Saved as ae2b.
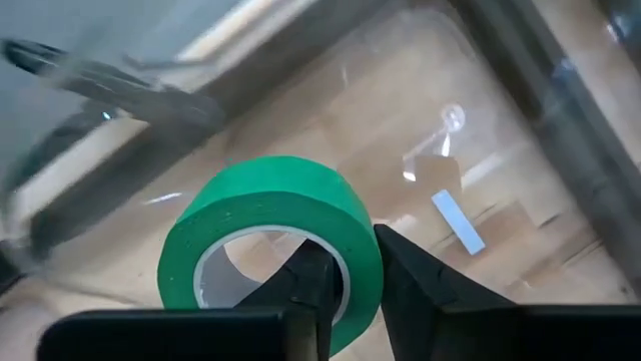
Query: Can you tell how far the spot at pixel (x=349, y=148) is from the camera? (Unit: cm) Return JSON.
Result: {"result_cm": 17.3}
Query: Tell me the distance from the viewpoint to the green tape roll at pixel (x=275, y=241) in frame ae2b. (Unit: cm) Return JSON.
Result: {"result_cm": 18.5}
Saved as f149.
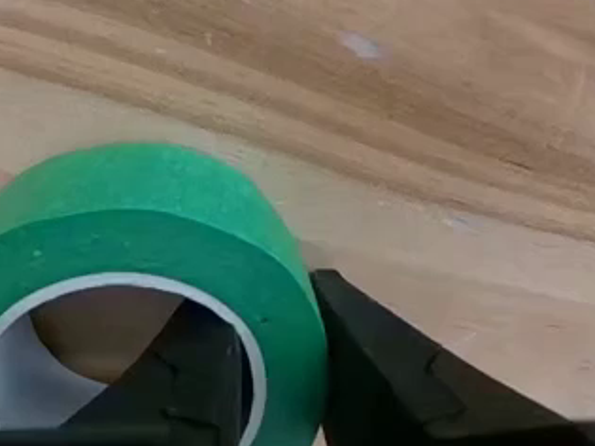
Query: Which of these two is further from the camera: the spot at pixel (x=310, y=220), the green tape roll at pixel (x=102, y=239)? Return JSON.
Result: {"result": "spot at pixel (x=310, y=220)"}
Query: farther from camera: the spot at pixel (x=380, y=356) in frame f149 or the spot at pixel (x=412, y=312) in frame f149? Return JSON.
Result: {"result": "spot at pixel (x=412, y=312) in frame f149"}
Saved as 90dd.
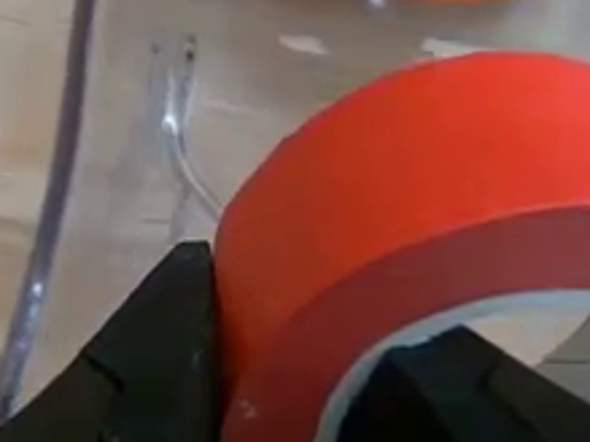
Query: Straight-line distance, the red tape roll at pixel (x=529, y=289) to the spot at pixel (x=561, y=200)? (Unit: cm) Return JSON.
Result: {"result_cm": 0.9}
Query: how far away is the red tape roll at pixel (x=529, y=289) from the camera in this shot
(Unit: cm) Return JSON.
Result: {"result_cm": 8.0}
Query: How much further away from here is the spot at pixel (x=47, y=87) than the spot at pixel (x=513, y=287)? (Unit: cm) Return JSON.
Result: {"result_cm": 9.8}
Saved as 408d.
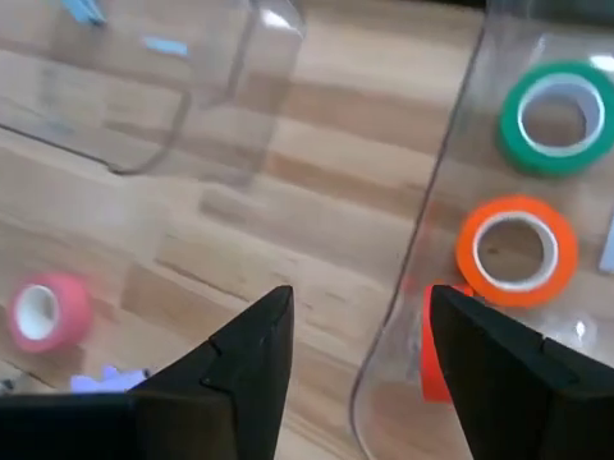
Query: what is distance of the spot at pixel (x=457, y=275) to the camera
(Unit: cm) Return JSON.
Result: {"result_cm": 25.8}
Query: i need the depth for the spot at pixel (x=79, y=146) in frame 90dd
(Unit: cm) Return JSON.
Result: {"result_cm": 18.5}
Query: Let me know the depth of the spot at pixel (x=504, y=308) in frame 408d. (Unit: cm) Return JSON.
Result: {"result_cm": 24.4}
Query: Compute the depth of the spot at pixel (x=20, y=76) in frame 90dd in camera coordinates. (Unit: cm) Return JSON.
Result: {"result_cm": 17.7}
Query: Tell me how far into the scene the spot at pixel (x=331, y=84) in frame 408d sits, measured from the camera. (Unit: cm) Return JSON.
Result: {"result_cm": 29.4}
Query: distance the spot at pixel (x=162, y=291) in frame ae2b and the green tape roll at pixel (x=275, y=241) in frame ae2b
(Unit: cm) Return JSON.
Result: {"result_cm": 9.9}
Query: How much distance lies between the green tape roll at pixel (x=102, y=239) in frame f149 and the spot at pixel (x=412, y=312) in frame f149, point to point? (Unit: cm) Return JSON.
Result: {"result_cm": 6.1}
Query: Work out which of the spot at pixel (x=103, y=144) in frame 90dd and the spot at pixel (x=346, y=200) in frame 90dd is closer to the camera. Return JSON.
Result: {"result": "spot at pixel (x=346, y=200) in frame 90dd"}
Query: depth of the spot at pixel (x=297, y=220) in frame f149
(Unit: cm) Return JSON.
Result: {"result_cm": 10.2}
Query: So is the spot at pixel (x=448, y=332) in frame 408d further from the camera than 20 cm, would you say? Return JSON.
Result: {"result": false}
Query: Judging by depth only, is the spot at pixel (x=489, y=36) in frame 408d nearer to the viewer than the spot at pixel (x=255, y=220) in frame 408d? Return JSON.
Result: {"result": true}
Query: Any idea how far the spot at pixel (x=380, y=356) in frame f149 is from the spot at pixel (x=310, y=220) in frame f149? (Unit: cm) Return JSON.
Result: {"result_cm": 3.2}
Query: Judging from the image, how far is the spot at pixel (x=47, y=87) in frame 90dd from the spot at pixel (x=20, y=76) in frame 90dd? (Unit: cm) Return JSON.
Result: {"result_cm": 0.6}
